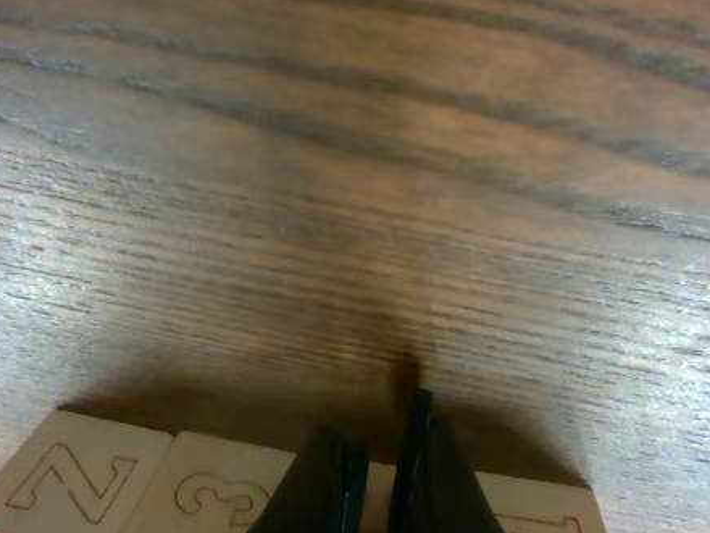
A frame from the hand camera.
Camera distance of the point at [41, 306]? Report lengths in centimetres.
10.5 cm
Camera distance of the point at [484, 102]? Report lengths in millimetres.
76 mm
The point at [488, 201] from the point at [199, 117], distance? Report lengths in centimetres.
4.8 cm
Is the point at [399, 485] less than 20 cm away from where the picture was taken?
Yes
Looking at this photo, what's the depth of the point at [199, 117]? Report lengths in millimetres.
83 mm
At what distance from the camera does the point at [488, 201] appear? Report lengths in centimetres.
8.3 cm
